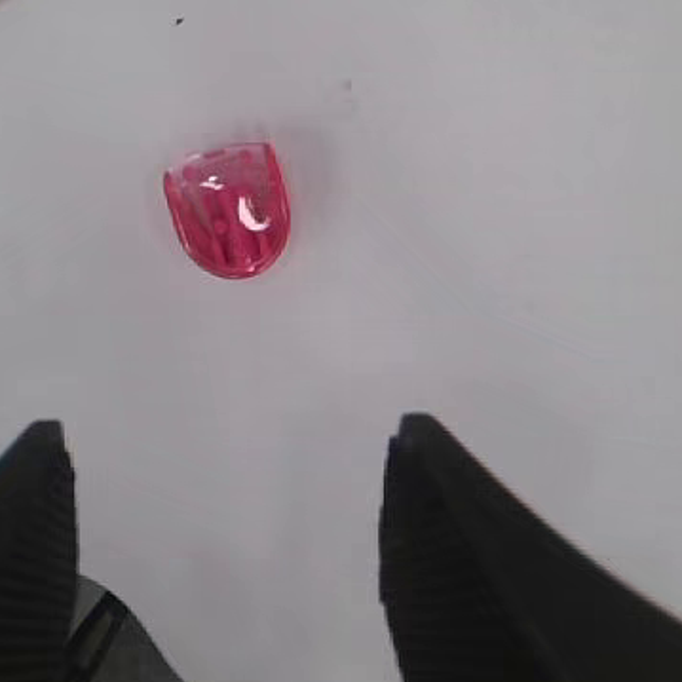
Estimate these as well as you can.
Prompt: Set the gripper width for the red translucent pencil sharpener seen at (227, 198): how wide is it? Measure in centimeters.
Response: Looks like 3.6 cm.

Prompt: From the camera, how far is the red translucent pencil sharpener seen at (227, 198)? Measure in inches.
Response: 11.2 in from the camera.

